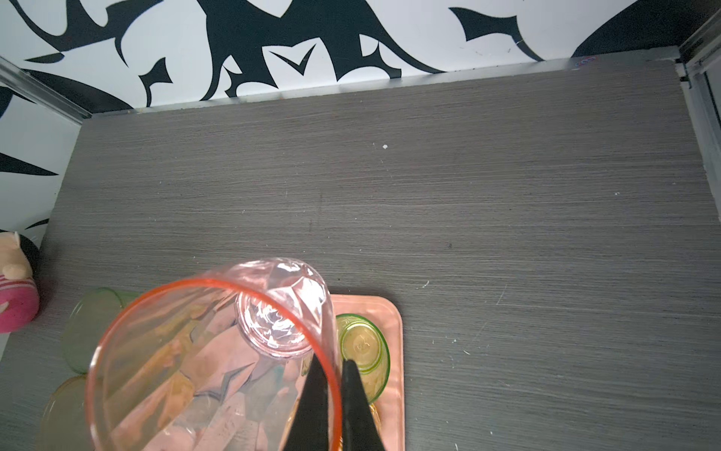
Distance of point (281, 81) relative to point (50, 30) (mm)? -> Roughly 394 millimeters.
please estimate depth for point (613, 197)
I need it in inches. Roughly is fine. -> Looks like 13 inches.
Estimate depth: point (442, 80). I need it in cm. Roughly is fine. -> It's roughly 42 centimeters from the lens.
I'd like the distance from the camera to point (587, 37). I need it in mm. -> Roughly 372 millimeters from the viewpoint.
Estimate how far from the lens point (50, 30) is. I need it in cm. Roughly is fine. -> Depth: 44 centimeters.
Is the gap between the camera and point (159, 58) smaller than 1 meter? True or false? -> true
